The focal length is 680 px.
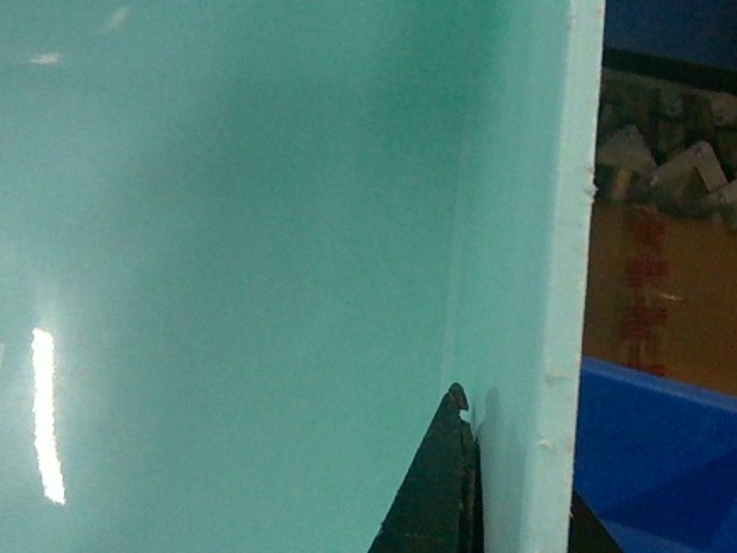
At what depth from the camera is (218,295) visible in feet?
0.561

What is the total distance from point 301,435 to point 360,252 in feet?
0.153

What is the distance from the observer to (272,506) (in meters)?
0.161

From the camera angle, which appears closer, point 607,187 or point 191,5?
point 191,5

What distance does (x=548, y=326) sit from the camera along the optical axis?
2.63 inches

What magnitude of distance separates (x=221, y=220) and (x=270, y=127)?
1.07 inches

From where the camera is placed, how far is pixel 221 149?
0.177m

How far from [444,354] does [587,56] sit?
102 mm

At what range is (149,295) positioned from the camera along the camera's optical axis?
17.2 cm

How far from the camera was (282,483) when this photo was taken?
0.162 m

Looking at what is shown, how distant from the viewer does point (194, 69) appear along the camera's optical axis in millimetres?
180

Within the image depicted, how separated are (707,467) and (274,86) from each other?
504 mm

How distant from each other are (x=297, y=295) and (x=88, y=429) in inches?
2.34

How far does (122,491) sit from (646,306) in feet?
2.740

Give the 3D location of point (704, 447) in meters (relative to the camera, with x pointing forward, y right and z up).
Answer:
(0.520, 0.266, -0.136)

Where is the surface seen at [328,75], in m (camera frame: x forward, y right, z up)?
(0.176, -0.011, 0.053)

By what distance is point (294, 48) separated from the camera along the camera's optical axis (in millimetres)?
178

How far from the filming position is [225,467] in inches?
6.42

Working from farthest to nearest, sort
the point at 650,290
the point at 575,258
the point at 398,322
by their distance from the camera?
1. the point at 650,290
2. the point at 398,322
3. the point at 575,258

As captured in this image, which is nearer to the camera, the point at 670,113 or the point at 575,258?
the point at 575,258

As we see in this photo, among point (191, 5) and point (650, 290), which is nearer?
point (191, 5)

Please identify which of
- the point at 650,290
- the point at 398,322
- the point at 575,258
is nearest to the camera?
the point at 575,258

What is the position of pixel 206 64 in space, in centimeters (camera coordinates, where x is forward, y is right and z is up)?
(18.0, -4.3, 5.6)
